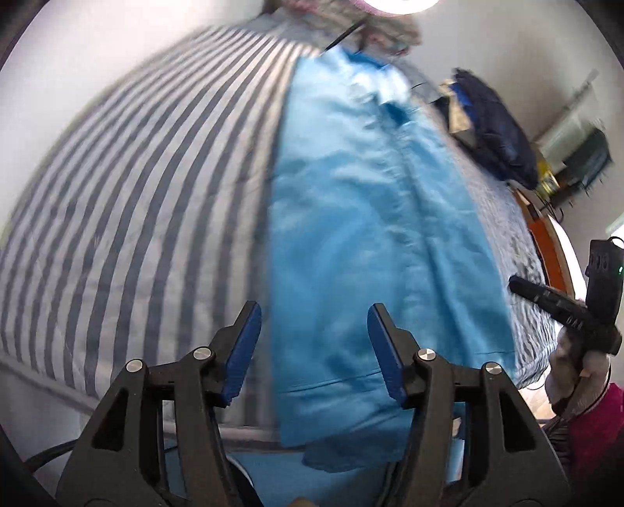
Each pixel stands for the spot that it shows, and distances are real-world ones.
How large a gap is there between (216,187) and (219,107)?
0.127 metres

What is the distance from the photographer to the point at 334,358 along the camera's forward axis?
14.9cm

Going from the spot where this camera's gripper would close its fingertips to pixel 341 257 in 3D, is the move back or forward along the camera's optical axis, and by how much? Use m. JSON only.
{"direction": "forward", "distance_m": 0.057}

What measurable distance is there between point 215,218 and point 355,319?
0.426ft

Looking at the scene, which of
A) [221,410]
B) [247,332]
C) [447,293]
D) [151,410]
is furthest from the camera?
[447,293]

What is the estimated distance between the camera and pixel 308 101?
28.1 cm

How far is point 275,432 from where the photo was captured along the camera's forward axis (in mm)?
121

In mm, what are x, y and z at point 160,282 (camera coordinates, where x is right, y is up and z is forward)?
(-102, -23, 139)

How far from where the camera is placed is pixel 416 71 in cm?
110.8

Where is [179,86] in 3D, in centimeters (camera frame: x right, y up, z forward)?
(-17.6, 21.6, 23.2)

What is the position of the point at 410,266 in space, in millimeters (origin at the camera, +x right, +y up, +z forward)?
(94, -18, 218)

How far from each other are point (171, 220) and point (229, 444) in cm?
16.3

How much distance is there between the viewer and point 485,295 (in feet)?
0.774

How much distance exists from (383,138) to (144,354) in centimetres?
36.4

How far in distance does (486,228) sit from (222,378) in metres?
0.443

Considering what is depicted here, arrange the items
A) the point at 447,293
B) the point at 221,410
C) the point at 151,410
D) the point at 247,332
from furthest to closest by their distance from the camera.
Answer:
the point at 447,293 → the point at 221,410 → the point at 247,332 → the point at 151,410

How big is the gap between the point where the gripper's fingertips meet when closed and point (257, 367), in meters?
0.055

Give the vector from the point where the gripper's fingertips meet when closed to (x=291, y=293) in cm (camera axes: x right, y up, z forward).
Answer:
(-1.3, 0.5, 2.6)

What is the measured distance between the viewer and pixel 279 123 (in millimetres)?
256

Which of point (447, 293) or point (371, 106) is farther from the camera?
point (371, 106)

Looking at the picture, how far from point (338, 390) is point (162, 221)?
174 millimetres

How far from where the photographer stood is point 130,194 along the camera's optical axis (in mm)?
153

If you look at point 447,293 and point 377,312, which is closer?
point 377,312

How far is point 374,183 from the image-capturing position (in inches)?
9.81

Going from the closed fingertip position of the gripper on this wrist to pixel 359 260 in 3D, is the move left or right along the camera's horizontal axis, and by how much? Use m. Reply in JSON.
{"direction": "right", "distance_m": 0.039}

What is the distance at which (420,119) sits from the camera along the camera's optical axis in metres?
0.409

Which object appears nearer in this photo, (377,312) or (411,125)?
(377,312)
